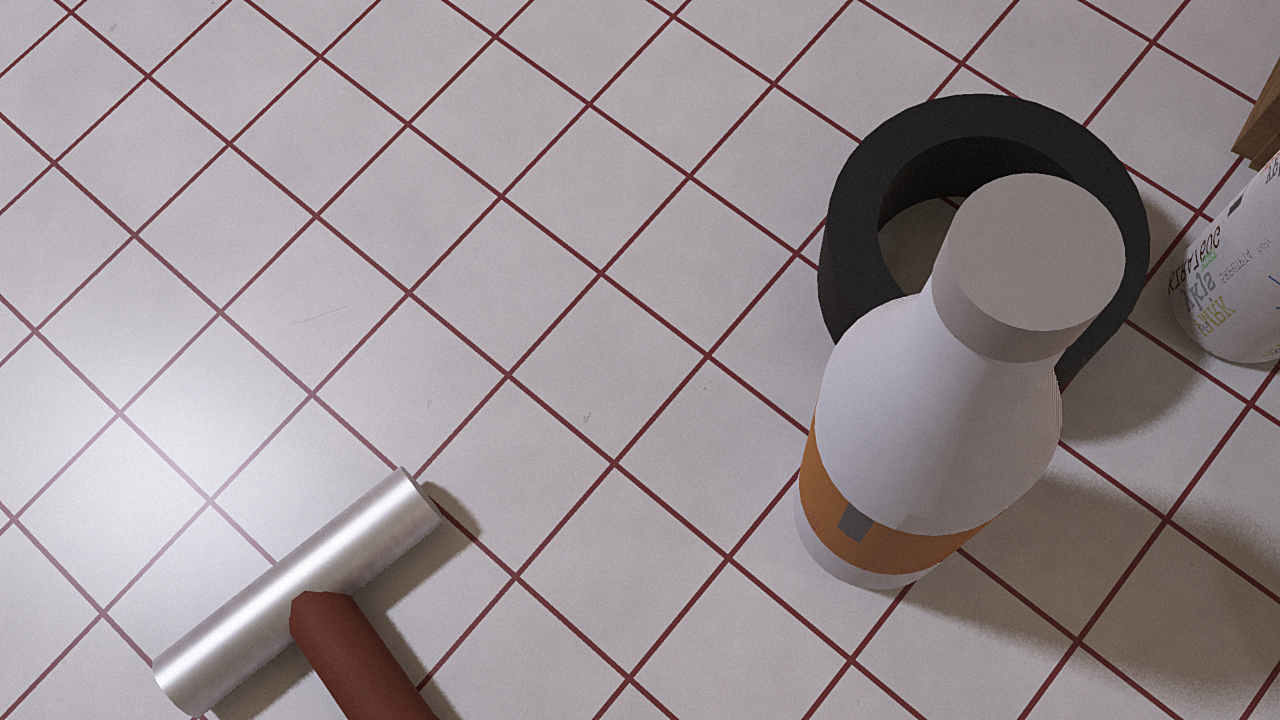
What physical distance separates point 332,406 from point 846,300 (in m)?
0.207

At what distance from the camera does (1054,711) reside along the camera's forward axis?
1.250 ft

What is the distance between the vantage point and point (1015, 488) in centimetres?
26.4

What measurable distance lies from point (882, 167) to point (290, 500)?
0.849 feet

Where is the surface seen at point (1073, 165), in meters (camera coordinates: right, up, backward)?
(0.156, 0.070, -0.394)

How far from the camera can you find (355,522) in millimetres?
395

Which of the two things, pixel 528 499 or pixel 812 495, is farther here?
pixel 528 499

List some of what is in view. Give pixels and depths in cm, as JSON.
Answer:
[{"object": "bottle", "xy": [954, 384], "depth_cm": 22.1}]

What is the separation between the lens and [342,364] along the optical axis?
1.458 ft

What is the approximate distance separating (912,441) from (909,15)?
0.943ft

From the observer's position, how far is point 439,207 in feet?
1.522

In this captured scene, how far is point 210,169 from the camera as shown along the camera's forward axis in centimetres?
47.9

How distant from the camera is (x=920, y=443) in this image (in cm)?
24.8

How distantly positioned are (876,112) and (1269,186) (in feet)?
0.531

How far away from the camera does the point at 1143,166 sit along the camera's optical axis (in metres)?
0.444

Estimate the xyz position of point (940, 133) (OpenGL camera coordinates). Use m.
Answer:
(0.110, 0.083, -0.403)

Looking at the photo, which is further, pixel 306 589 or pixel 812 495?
pixel 306 589

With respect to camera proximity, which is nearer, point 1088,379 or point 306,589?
point 306,589
